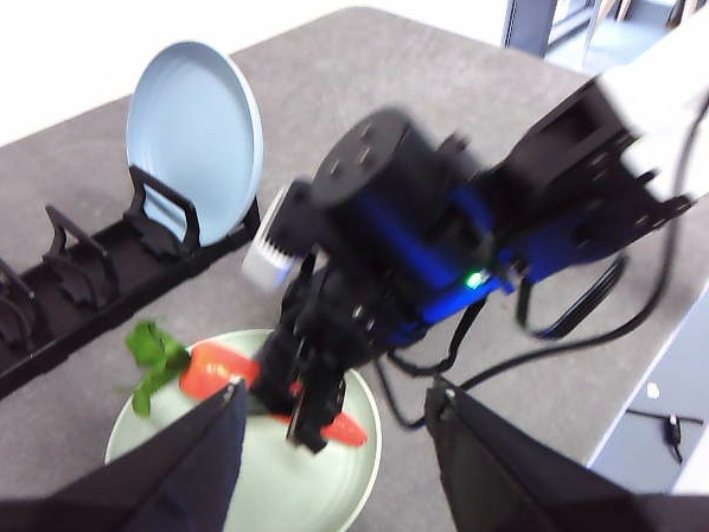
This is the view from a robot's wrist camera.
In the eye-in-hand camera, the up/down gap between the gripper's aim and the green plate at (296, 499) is 0.207 m down.
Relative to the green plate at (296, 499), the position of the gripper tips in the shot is higher.
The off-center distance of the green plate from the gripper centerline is 0.030 m left.
